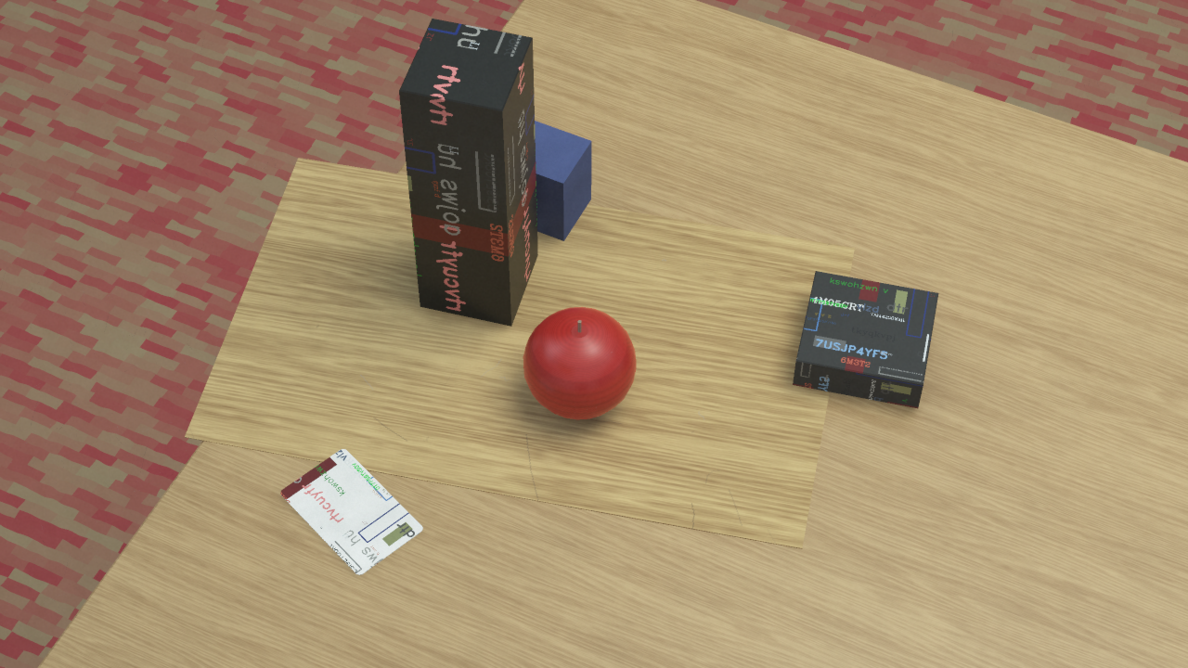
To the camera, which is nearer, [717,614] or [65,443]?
[717,614]

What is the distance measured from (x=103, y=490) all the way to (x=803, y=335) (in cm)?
126.7

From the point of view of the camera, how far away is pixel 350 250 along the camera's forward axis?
1480mm

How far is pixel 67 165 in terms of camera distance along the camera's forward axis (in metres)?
2.741

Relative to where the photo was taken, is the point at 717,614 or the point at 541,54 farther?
the point at 541,54

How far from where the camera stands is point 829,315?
1.408 meters

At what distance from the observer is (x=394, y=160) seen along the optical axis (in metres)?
2.750

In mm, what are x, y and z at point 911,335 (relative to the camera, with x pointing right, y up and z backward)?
(216, -1, -1398)

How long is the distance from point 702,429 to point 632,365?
0.069m

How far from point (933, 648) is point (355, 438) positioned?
1.325 ft

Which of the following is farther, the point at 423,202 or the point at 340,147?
the point at 340,147

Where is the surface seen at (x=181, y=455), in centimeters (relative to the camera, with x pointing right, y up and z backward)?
(-49.3, -14.5, -245.5)

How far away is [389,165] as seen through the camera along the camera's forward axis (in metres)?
2.744

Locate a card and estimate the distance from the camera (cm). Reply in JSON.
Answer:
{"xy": [351, 511], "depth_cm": 134.1}

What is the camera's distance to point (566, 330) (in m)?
1.348

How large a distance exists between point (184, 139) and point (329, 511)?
5.010ft

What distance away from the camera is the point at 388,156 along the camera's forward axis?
2.754m

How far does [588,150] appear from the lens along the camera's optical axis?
1.464 meters
